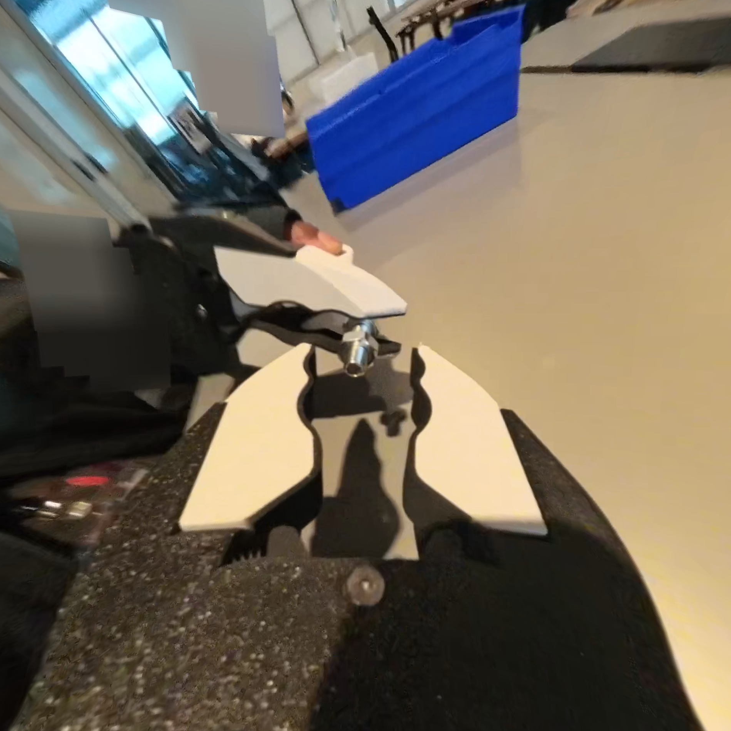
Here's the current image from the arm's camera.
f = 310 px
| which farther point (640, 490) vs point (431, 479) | Point (640, 490) |
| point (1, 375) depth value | 10.1cm |
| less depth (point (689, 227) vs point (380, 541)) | Point (380, 541) |
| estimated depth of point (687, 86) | 30.1cm |
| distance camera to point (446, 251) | 29.9cm |
